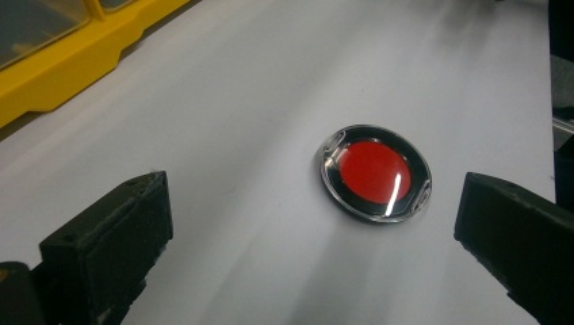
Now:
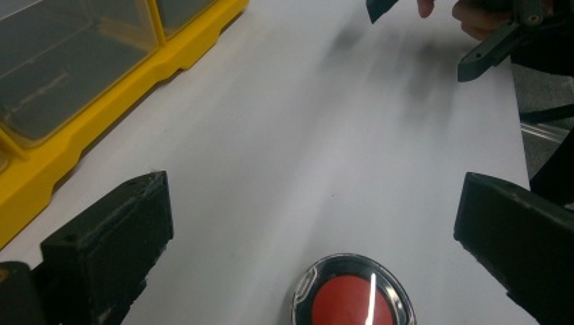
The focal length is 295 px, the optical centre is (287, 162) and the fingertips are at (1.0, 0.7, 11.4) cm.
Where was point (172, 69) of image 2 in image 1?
out of view
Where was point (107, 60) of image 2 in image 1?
out of view
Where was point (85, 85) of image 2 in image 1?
out of view
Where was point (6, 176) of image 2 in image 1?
[85, 30]
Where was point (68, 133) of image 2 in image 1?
[137, 7]
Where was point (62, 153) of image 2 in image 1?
[131, 22]
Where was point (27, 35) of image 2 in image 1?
out of view
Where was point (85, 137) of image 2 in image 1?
[149, 17]
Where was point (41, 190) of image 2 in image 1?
[113, 48]
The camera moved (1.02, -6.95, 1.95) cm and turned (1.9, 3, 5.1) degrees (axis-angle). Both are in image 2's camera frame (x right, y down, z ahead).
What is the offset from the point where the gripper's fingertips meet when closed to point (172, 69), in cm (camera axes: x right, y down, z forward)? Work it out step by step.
Same point in image 1: out of view, so can't triangulate
Estimated depth ~ 24.1 cm
Right of the camera = (x - centre x) * depth / focal length = (172 - 287) * 24.1 / 295 = -9.4 cm
Down from the camera = (y - centre y) * depth / focal length = (69 - 162) * 24.1 / 295 = -7.6 cm
From the fingertips = (right, down, depth) - fingertips = (-9.4, -7.6, 24.1) - (1.0, 0.7, 11.4) = (-10.4, -8.3, 12.7) cm
Between the fingers? no
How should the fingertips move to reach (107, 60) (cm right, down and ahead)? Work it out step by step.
Same point in image 1: out of view, so can't triangulate
Estimated depth ~ 18.8 cm
Right of the camera ~ -11.6 cm
Down from the camera ~ -6.6 cm
From the fingertips = (right, down, depth) - fingertips = (-11.6, -6.6, 18.8) - (1.0, 0.7, 11.4) = (-12.6, -7.3, 7.4) cm
Between the fingers? no
